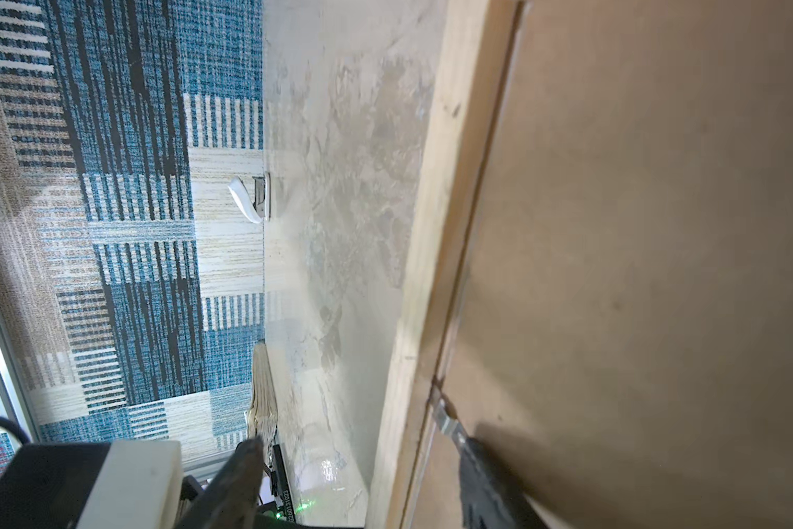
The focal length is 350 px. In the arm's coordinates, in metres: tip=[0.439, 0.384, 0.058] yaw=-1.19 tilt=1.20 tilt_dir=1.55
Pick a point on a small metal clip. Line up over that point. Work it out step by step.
Small metal clip: pixel (446, 416)
Where the gripper would land: (454, 433)
Gap right in the image ≈ -0.004 m
Gap up in the image ≈ 0.003 m
Image right, in the arm's axes = (cos(yaw), sin(yaw)) = (cos(-1.19), sin(-1.19)) = (0.372, -0.928)
Image up, in the arm's axes = (-sin(yaw), cos(yaw)) = (0.928, 0.372)
Move = gap right × image right + gap up × image up = -0.004 × (0.372, -0.928) + 0.003 × (0.928, 0.372) = (0.001, 0.005) m
Goal = tip + move = (0.439, 0.384) + (0.001, 0.005) = (0.440, 0.389) m
Distance to move = √(0.001² + 0.005²) = 0.005 m
Lined up before moving (within 0.02 m)? 0.005 < 0.02, so yes
